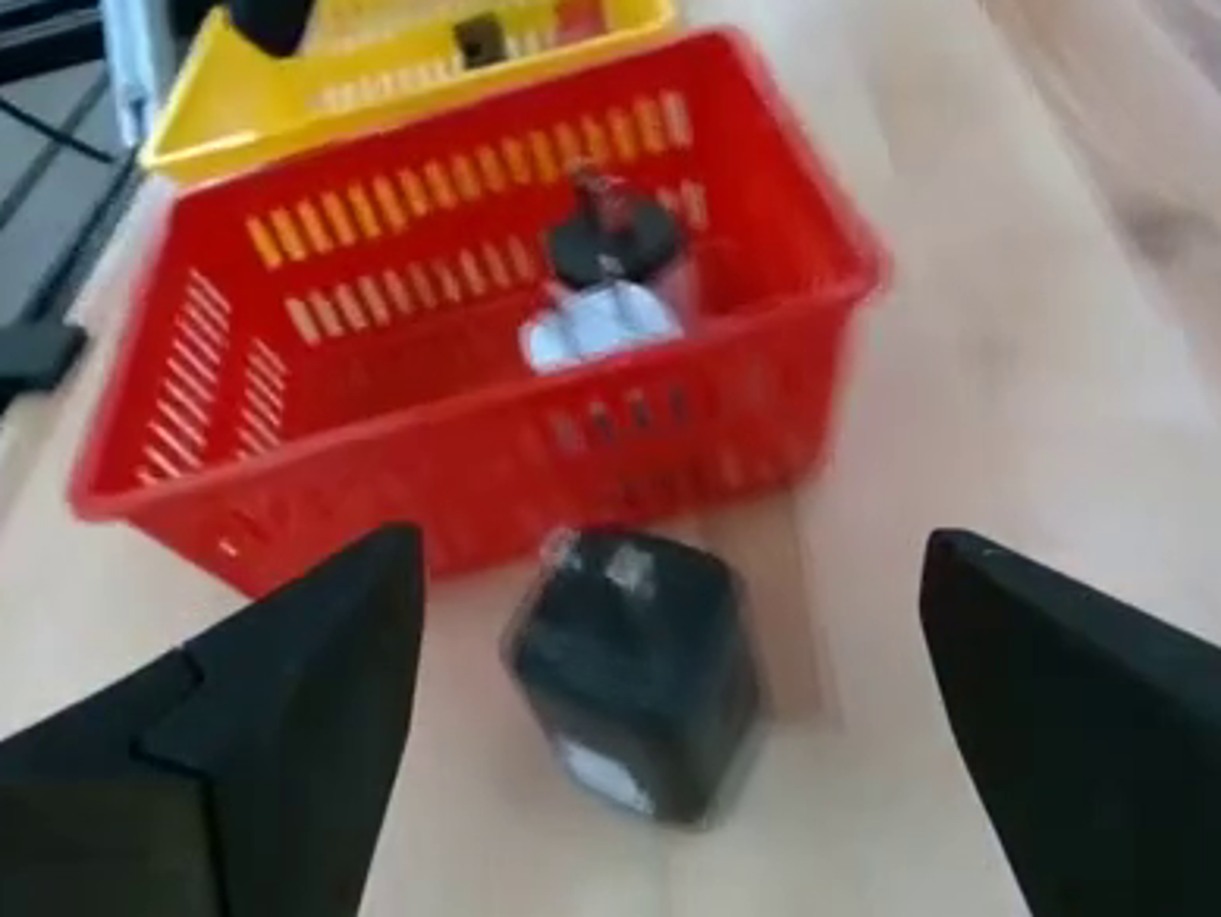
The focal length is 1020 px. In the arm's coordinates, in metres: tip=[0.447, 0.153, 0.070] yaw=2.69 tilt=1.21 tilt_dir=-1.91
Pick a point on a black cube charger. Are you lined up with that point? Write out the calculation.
Black cube charger: at (638, 657)
Spot straight below the gripper: (790, 883)
Offset right in the image ≈ -0.015 m
Offset up in the image ≈ 0.019 m
Image right, in the arm's axes = (cos(yaw), sin(yaw)) = (cos(2.69), sin(2.69)) = (-0.900, 0.436)
Image up, in the arm's axes = (-sin(yaw), cos(yaw)) = (-0.436, -0.900)
Move = offset right * image right + offset up * image up = -0.015 * (-0.900, 0.436) + 0.019 * (-0.436, -0.900) = (0.005, -0.024) m
Target = tip + move = (0.447, 0.153) + (0.005, -0.024) = (0.452, 0.129) m
Distance to move = sqrt(0.005^2 + (-0.024)^2) = 0.025 m
Lined up (within 0.02 m)? 0.025 >= 0.02, so no
